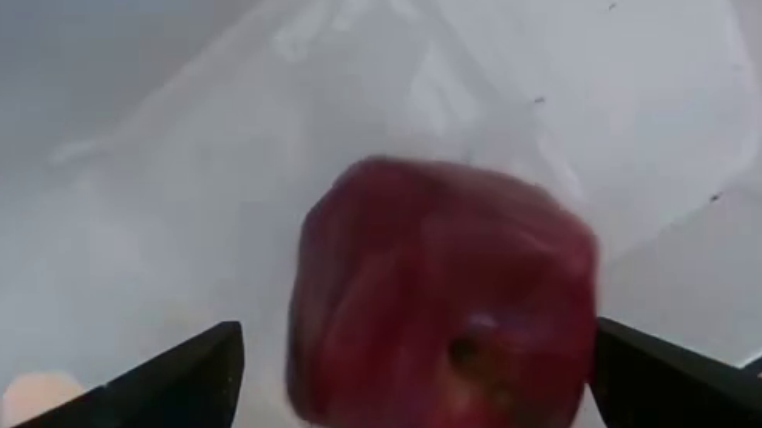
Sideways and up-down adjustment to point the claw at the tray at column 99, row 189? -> 92mm to the left, 22mm up.
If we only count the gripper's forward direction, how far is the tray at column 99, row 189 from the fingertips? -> 58mm.
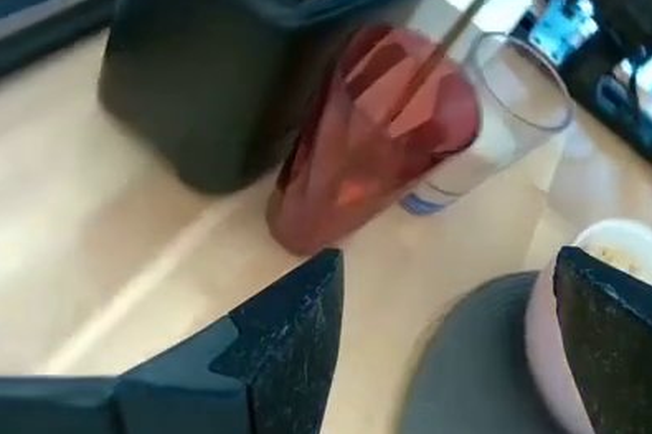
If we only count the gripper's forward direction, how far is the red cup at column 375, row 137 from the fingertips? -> 170mm.
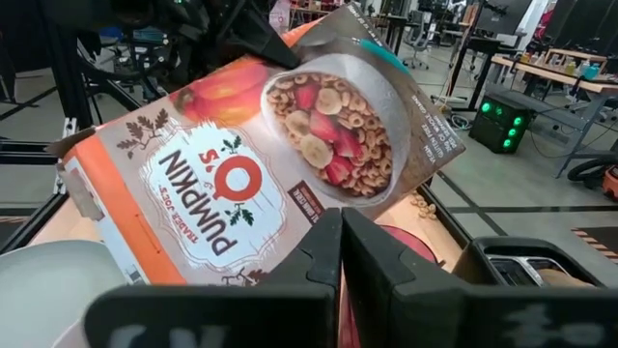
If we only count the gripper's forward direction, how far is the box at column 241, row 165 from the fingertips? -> 164mm.
